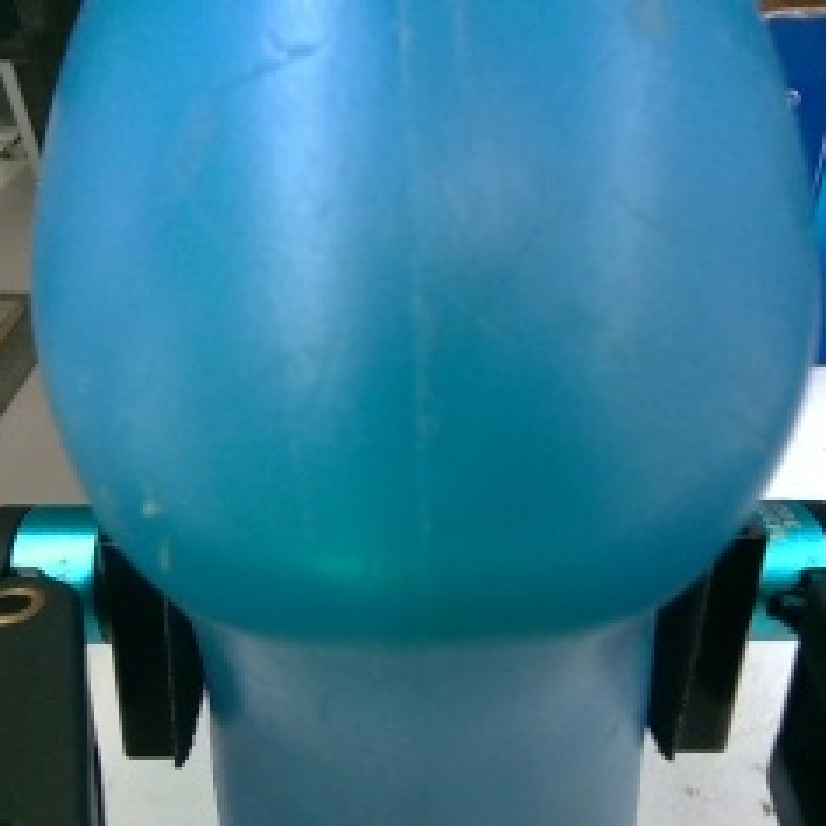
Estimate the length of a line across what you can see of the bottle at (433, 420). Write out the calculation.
Actual size ≈ 5.4 cm
Edges: (57, 420), (792, 420)
Size in pixels = 792 - 57 = 735 px
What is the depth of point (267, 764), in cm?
7.4
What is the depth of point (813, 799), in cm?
6.9
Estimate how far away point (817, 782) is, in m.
0.07
